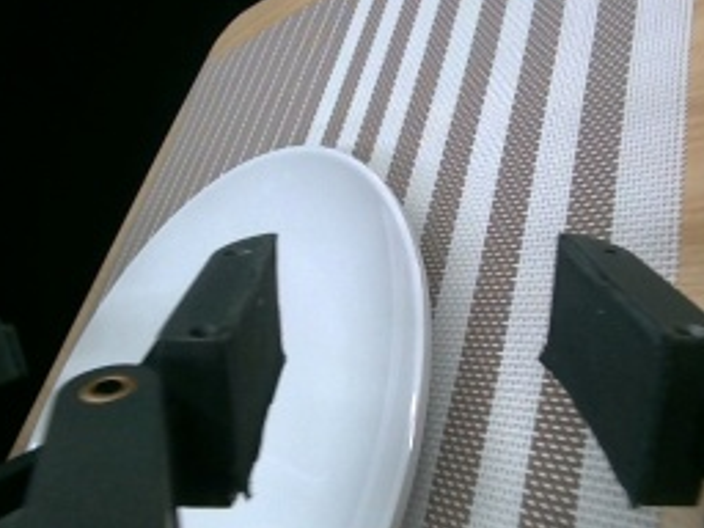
1. how far behind the plate at (336, 328), depth-wise, is point (265, 78)?
13.4cm
2. Tell me the distance from the viewpoint to the mat at (515, 191).
16.0cm
3. What's the spatial distance between the plate at (336, 328) and point (306, 375)?
1.7cm
4. How long would a straight line from point (257, 490) to point (394, 169) be?
10.9cm
